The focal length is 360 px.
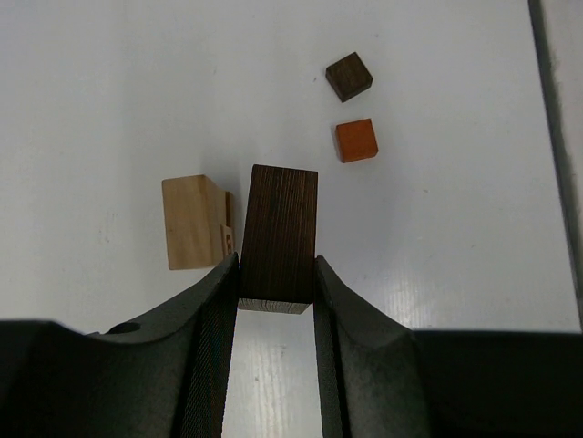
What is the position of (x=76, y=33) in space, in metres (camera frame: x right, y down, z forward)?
(-0.200, -0.175, 0.329)

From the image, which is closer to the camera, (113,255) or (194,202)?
(194,202)

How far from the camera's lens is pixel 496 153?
302 mm

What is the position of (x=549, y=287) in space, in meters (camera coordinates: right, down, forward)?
(0.212, 0.054, 0.288)

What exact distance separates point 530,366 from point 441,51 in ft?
1.127

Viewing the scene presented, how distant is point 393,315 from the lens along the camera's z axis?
29.1cm

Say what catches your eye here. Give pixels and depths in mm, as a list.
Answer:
- tan block (193, 222): 229 mm
- dark cube (349, 76): 299 mm
- dark brown block (279, 233): 148 mm
- orange-red cube (356, 140): 293 mm

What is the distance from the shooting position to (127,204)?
31.0 cm

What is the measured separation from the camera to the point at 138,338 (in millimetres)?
66

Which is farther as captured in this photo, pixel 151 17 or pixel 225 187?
pixel 151 17

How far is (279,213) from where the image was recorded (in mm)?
151

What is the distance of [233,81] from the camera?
318mm

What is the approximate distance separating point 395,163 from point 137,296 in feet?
0.810

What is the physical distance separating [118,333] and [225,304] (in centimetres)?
4.6

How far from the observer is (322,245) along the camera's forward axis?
0.981 ft

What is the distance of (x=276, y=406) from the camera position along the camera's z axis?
0.287m

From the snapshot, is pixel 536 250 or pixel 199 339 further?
pixel 536 250

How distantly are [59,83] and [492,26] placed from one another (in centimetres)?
39.5
